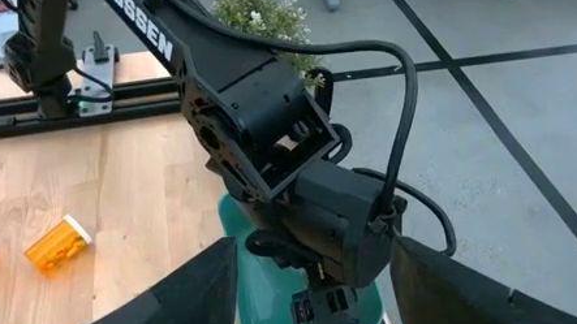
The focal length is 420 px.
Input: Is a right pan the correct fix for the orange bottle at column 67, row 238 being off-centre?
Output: no
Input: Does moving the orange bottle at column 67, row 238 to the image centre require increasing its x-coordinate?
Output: yes
